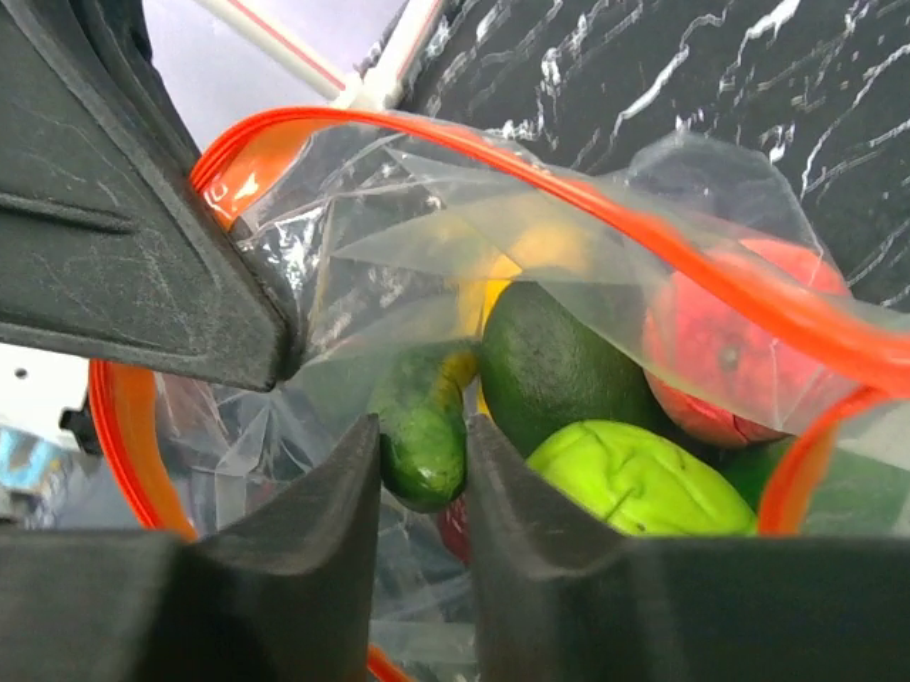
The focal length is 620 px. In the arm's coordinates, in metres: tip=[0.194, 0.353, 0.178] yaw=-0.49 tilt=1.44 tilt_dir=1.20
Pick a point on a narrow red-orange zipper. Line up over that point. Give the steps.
Narrow red-orange zipper: pixel (710, 272)
Spot straight below the gripper: (424, 426)
Gap right in the image: about 0.076 m
Gap up in the image: about -0.005 m (as if seen from straight overhead; perspective puts the point's pixel above the landing spot)
Image right, in the arm's axes = (cos(yaw), sin(yaw)) = (cos(-0.49), sin(-0.49)) = (0.882, -0.471)
Image up, in the arm's axes = (-sin(yaw), cos(yaw)) = (0.471, 0.882)
Move = gap right * image right + gap up * image up = 0.076 * (0.882, -0.471) + (-0.005) * (0.471, 0.882) = (0.065, -0.040) m
Goal = tip + move = (0.194, 0.353) + (0.065, -0.040) = (0.259, 0.313) m
Distance to move = sqrt(0.065^2 + (-0.040)^2) = 0.076 m
Already lined up (within 0.02 m)? 0.076 >= 0.02, so no
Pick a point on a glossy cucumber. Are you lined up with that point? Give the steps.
Glossy cucumber: pixel (425, 461)
Spot straight below the gripper: (424, 426)
Gap right in the image: about 0.011 m
Gap up in the image: about -0.014 m
Image right, in the arm's axes = (cos(yaw), sin(yaw)) = (cos(-0.49), sin(-0.49)) = (0.882, -0.471)
Image up, in the arm's axes = (-sin(yaw), cos(yaw)) = (0.471, 0.882)
Move = gap right * image right + gap up * image up = 0.011 * (0.882, -0.471) + (-0.014) * (0.471, 0.882) = (0.003, -0.018) m
Goal = tip + move = (0.194, 0.353) + (0.003, -0.018) = (0.197, 0.335) m
Distance to move = sqrt(0.003^2 + (-0.018)^2) = 0.018 m
Lined up (within 0.02 m)? 0.018 < 0.02, so yes
